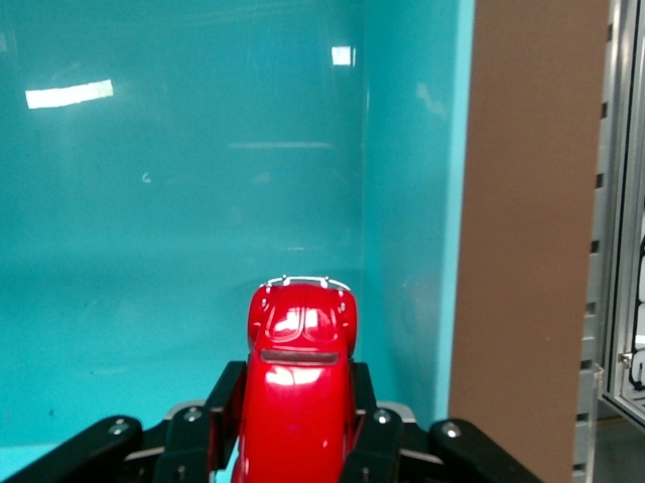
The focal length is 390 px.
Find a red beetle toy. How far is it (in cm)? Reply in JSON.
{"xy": [298, 418], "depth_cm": 11.9}
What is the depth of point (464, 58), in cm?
11.1
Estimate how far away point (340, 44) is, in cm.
19.5
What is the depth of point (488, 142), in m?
0.215
